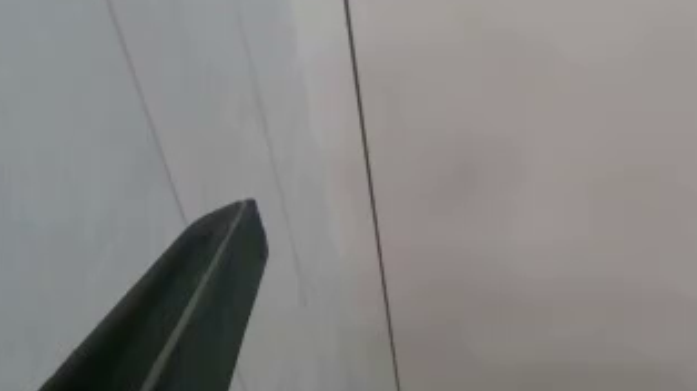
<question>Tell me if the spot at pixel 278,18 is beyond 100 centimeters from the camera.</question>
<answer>No.</answer>
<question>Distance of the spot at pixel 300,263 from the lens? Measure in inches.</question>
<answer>It's about 19.9 inches away.</answer>
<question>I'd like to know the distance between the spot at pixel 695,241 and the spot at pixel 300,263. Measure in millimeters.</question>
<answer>Straight line: 306 millimeters.</answer>
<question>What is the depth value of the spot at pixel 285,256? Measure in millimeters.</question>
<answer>Depth: 477 millimeters.</answer>
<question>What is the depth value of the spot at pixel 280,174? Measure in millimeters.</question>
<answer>I'd say 471 millimeters.</answer>
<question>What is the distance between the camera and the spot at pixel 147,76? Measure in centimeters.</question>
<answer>That's 31.5 centimeters.</answer>
